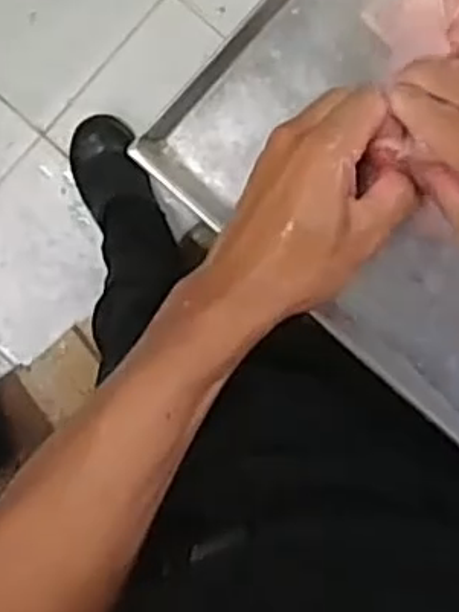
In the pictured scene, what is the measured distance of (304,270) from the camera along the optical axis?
405 mm

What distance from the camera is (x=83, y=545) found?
40.1cm

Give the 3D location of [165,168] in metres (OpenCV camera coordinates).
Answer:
(-0.039, -0.083, 0.523)

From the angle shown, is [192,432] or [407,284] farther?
[407,284]

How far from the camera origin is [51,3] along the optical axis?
50.95 inches

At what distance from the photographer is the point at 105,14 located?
4.301 ft

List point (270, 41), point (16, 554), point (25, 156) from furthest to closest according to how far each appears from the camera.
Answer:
point (25, 156) > point (270, 41) > point (16, 554)

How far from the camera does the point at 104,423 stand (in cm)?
39.2

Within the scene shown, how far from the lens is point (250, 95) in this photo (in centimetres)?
51.4

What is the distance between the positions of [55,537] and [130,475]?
0.135 feet

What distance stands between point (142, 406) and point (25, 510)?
0.220 ft

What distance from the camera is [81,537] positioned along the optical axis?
0.40 m

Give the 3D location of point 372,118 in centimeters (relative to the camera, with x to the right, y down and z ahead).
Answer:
(6.8, -8.9, 40.8)

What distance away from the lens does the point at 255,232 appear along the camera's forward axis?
1.342ft

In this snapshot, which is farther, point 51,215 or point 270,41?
point 51,215

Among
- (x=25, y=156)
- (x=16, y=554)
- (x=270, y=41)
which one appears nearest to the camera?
(x=16, y=554)

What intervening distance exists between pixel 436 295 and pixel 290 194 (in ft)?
0.55

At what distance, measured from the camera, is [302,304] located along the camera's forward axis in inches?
16.22

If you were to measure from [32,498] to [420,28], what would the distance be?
31.6 centimetres

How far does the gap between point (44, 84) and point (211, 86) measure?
0.89 metres

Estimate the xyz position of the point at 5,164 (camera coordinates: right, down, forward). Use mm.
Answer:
(-353, -223, 1347)

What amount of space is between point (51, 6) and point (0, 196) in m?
0.31

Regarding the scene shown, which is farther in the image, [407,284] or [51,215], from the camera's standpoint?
[51,215]
